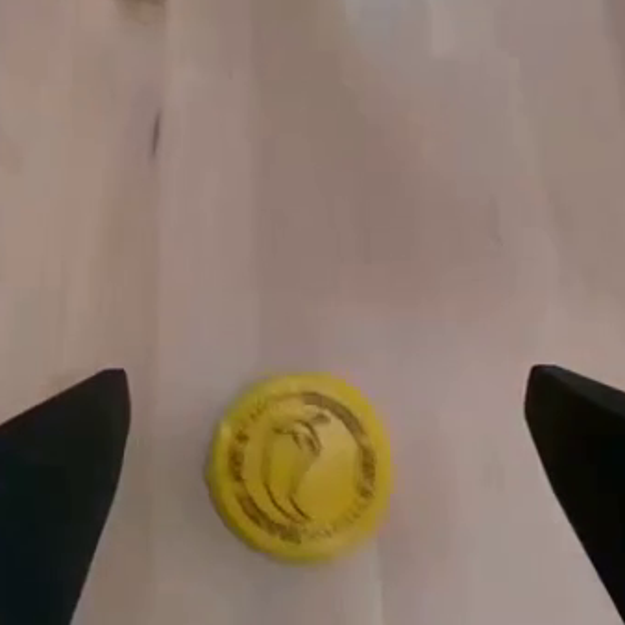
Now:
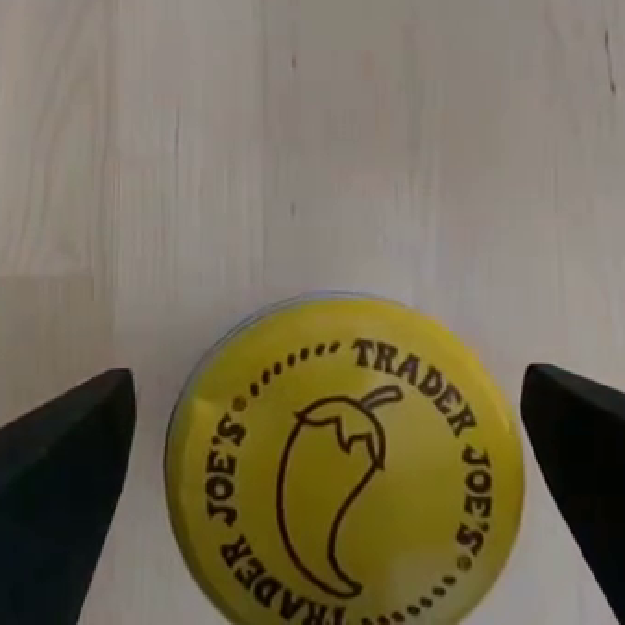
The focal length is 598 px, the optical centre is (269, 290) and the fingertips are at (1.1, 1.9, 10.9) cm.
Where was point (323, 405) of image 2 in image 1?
[288, 424]
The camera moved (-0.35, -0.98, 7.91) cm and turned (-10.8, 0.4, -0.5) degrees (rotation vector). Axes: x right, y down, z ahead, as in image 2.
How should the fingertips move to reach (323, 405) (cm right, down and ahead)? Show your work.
In image 1: (288, 424)
Lens distortion: small
With the camera's turn undone = (288, 424) rotated by (10.8, -0.4, 0.5) degrees = (283, 309)
Disparity in y = 309 − 405 = -96 px
Pixels from centre = 309 − 290 = 19 px
Depth = (focal length × move down − pixels from centre × move ahead) ÷ disparity = (598 × (-0.98) − 19 × 7.91) ÷ (-96) = (-586.04 − 150.29) ÷ (-96) = -736.33 ÷ (-96) = 7.7 cm
Right of the camera = (x − centre x) × depth ÷ focal length = (323 − 269) × 7.7 ÷ 598 = 0.7 cm
Down from the camera = (y − centre y) × depth ÷ focal length = (405 − 290) × 7.7 ÷ 598 = 1.5 cm
Offset = (right, down, depth) − fingertips = (0.7, 1.5, 7.7) − (1.1, 1.9, 10.9) = (-0.4, -0.4, -3.2) cm
Between the fingers? maybe
